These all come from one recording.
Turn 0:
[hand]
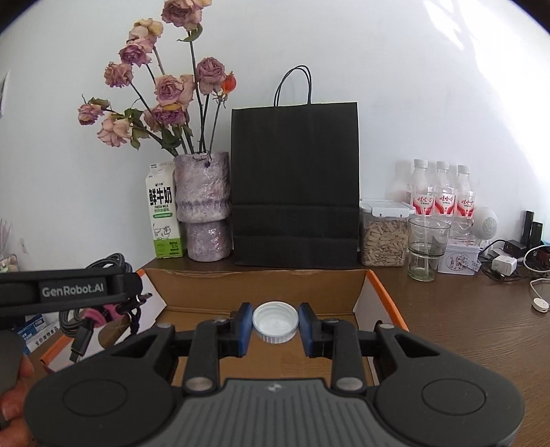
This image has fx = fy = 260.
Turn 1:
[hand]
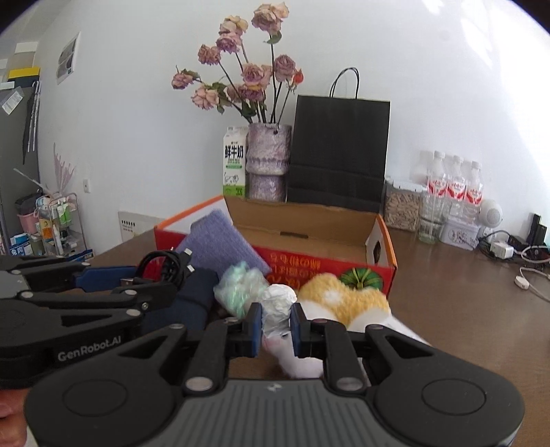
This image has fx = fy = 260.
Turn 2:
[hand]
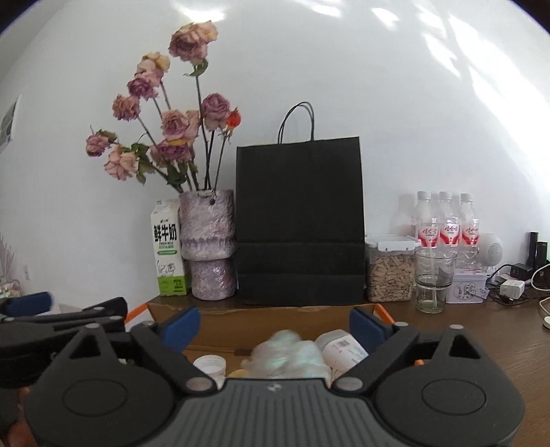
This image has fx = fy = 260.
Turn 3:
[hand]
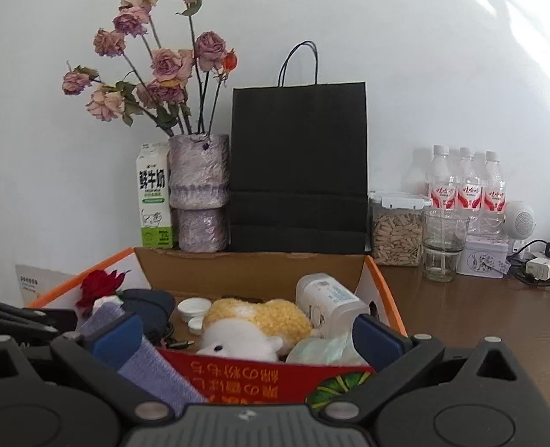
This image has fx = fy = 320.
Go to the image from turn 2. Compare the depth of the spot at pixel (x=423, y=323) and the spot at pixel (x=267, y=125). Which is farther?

Between the spot at pixel (x=423, y=323) and the spot at pixel (x=267, y=125), the object deeper in the scene is the spot at pixel (x=267, y=125).

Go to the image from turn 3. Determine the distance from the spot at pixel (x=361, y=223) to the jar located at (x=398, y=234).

The 3D distance between the spot at pixel (x=361, y=223) and the jar located at (x=398, y=234) comes to 2.9 in.

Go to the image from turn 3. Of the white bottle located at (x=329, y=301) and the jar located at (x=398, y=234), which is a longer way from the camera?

Depth comparison of the white bottle located at (x=329, y=301) and the jar located at (x=398, y=234): the farther is the jar.

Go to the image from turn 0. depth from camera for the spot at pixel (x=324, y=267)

Seen from the camera, the spot at pixel (x=324, y=267) lies at a depth of 20.4 in.

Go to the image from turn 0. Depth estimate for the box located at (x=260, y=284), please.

The distance from the camera to the box located at (x=260, y=284) is 13.5 in.

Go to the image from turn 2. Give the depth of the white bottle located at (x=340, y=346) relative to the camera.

The depth of the white bottle located at (x=340, y=346) is 9.0 in.

